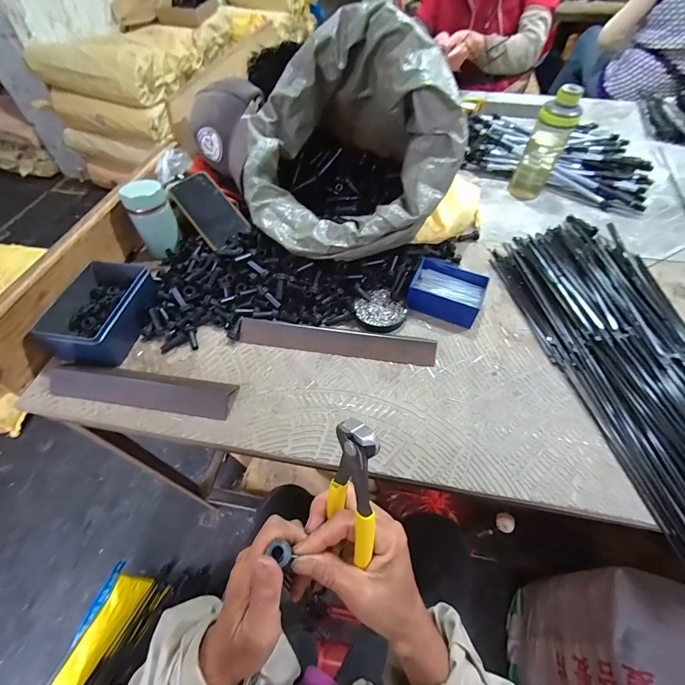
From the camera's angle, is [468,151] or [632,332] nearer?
[632,332]

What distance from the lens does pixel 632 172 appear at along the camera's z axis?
752mm

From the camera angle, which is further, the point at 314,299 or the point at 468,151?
the point at 468,151

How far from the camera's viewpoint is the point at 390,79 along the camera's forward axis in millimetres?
456

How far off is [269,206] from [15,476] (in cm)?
146.9

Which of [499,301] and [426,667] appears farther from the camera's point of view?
[499,301]

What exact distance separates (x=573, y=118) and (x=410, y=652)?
0.85 metres

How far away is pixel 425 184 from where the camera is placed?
1.541ft

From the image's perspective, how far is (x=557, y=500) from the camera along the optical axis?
37.6 cm

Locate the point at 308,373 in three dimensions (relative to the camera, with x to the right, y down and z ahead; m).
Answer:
(-0.048, 0.043, 0.474)

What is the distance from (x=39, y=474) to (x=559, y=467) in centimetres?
163.5

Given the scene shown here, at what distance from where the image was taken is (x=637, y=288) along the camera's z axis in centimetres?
54.4

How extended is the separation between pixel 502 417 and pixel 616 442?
13.5 cm

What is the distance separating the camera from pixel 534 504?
37.8 centimetres

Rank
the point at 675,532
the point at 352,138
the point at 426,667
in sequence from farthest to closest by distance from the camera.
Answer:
the point at 352,138 → the point at 675,532 → the point at 426,667

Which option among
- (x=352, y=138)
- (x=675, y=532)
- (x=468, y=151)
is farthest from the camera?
(x=468, y=151)

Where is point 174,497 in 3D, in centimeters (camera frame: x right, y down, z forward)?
(-55.5, 51.4, 112.0)

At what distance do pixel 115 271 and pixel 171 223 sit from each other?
0.403 feet

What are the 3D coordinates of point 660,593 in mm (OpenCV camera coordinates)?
(568, 448, 606)

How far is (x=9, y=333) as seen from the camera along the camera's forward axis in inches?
16.91

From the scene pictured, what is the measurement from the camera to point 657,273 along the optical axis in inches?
24.44

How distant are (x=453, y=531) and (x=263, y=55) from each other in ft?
4.18

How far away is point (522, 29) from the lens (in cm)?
112.4
